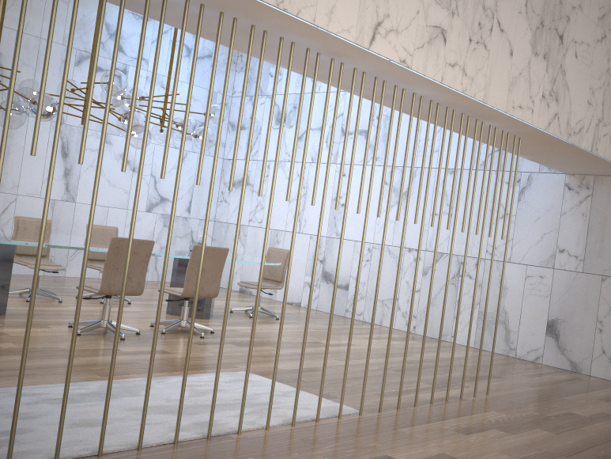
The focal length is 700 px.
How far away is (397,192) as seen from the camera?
432 inches

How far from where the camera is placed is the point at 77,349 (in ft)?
20.3

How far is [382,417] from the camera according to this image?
5.24 metres

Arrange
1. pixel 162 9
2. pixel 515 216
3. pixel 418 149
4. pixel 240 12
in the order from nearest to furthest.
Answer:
pixel 162 9 < pixel 240 12 < pixel 515 216 < pixel 418 149

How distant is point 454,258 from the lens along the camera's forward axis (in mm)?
10157

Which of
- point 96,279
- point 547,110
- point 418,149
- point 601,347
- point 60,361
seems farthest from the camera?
point 96,279

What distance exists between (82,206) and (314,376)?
6883 mm

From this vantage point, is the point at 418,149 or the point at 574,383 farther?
the point at 418,149

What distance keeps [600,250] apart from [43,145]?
8.44 m

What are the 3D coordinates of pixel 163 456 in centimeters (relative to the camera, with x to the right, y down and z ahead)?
(-76, 121, 378)

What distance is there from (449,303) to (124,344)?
5.14 m

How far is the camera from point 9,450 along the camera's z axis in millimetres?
3293

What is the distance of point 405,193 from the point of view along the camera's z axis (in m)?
10.8

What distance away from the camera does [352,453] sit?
14.0 ft

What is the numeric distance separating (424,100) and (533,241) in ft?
14.1

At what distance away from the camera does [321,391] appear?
192 inches

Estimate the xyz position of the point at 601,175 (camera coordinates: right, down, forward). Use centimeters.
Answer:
(374, -68, 881)

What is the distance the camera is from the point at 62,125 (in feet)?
37.6

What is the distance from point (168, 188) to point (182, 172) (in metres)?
0.42

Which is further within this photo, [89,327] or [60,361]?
[89,327]

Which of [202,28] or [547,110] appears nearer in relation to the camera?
[202,28]

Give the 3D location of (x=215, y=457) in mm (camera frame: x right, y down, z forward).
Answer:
(-494, 1246, 3880)

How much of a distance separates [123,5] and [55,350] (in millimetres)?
3548
